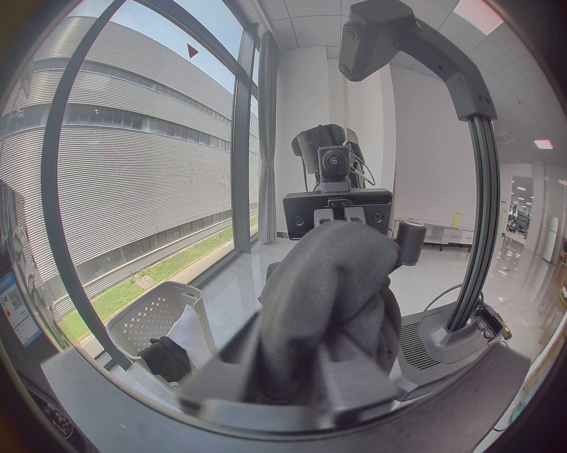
Question: Depth of the surface at <166, 251> from the viewer (mm)? Number only.
Answer: 836

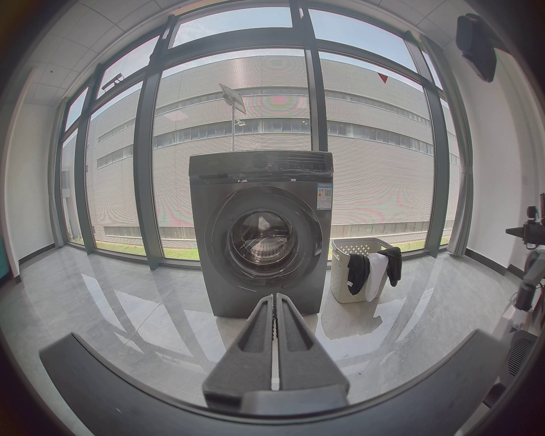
Question: Depth of the surface at <257, 277> from the viewer (mm)? Number only.
Answer: 640

